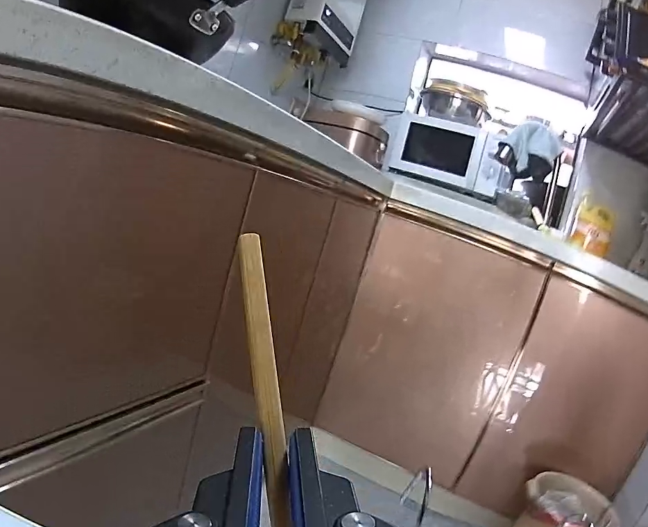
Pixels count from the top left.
What depth does the camera see the spot at pixel 398,236 at in millimetres? Return JSON.
Answer: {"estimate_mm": 1084}
How far does the camera sit from the spot at pixel 420,405 in millimetres? Return JSON.
Answer: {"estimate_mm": 1068}
distance camera the spot at pixel 585,338
Answer in millimetres. Return JSON.
Answer: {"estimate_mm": 898}
